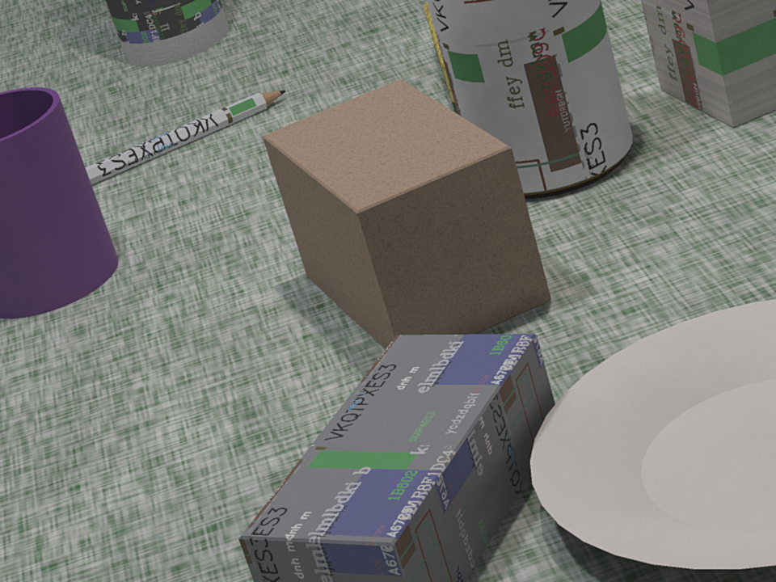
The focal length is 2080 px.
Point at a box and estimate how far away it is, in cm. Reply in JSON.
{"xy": [410, 466], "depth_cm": 67.8}
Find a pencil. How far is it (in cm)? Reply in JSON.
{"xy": [180, 136], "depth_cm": 109.9}
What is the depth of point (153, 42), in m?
1.22
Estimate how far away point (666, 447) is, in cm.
71.6
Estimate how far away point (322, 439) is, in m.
0.71
